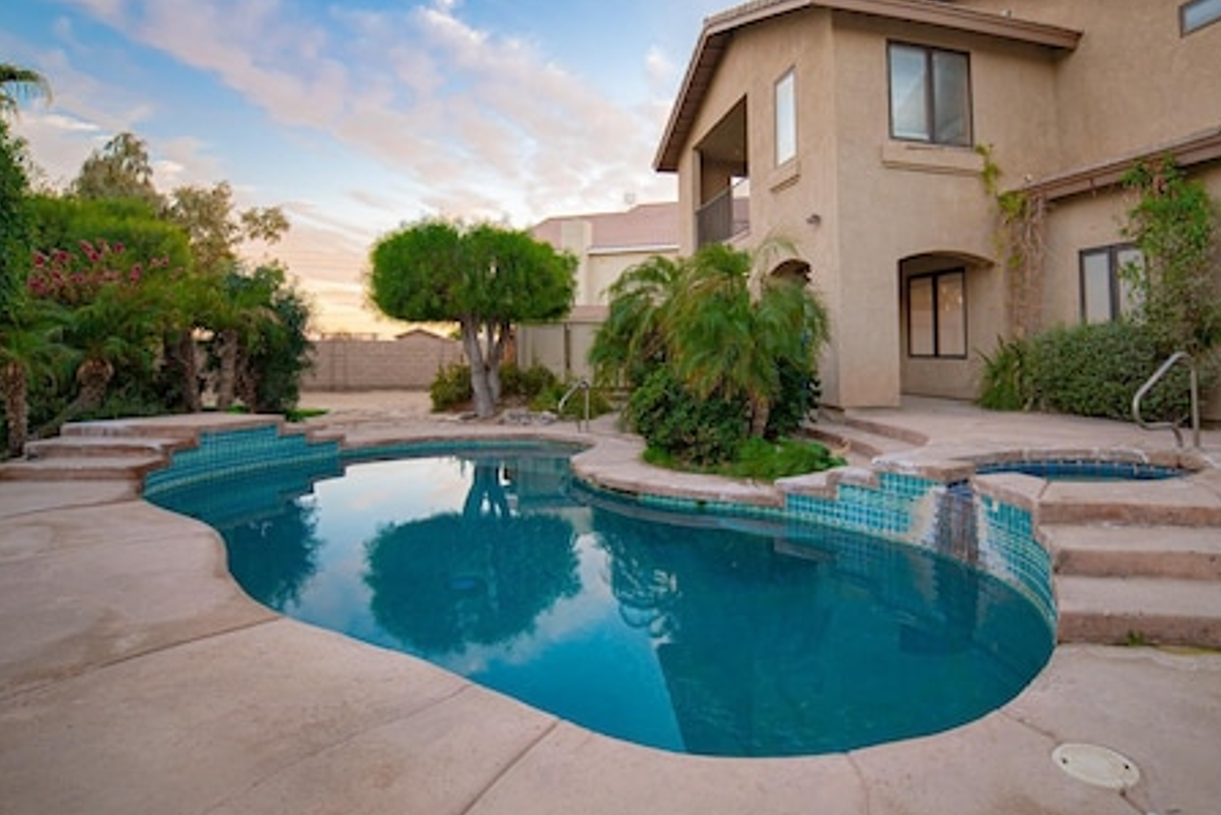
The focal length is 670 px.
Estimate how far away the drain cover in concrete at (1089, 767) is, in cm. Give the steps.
Endpoints: (1050, 755), (1140, 777)
Physical span ≈ 31.1 cm
Span in the image = √((1140 - 1050)² + (777 - 755)²) = 93 px
Distance from the camera = focal length · physical span / span in the image = 670 · 31.1 / 93 = 224.1 cm
